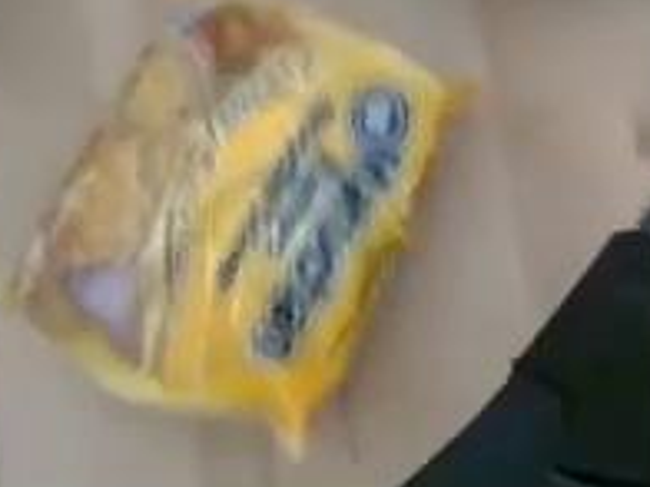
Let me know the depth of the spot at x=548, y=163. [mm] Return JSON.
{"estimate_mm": 376}
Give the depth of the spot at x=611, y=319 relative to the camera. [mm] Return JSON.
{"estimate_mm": 82}
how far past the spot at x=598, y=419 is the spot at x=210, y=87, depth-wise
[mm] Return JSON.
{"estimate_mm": 300}
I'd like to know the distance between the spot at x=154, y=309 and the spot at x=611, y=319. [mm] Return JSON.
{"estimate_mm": 285}
